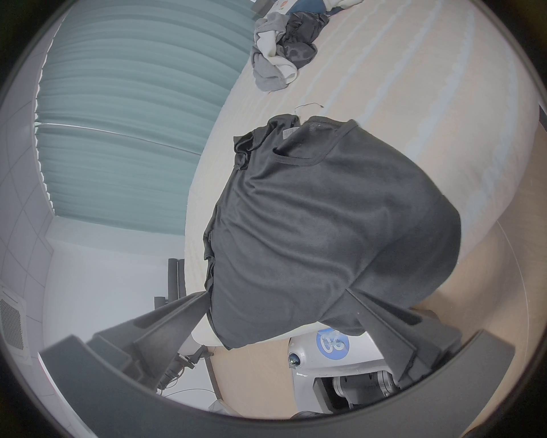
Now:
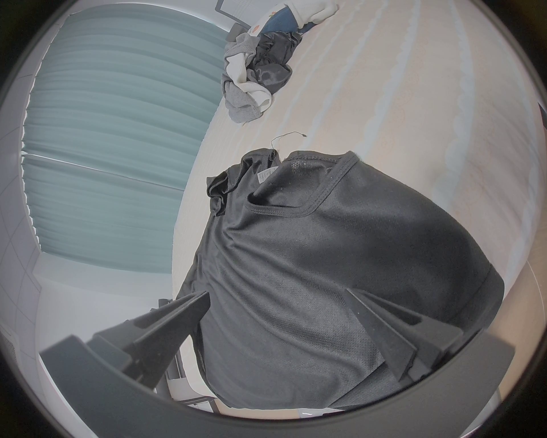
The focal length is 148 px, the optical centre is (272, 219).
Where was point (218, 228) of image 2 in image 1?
[241, 180]
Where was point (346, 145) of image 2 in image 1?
[351, 115]
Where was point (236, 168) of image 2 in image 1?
[261, 130]
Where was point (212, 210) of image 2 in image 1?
[236, 165]
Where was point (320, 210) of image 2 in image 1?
[326, 158]
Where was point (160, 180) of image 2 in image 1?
[177, 143]
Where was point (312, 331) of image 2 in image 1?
[313, 247]
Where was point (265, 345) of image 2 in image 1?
[274, 268]
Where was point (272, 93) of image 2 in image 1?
[298, 68]
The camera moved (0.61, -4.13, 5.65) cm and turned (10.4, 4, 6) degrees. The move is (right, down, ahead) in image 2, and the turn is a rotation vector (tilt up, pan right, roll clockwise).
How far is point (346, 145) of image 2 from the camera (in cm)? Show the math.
Same point in image 1: (351, 115)
Lens distortion: too large to triangulate
Estimated depth ≈ 12.9 cm
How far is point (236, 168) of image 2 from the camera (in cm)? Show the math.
Same point in image 1: (261, 130)
Lens distortion: too large to triangulate
Estimated depth ≈ 28.3 cm
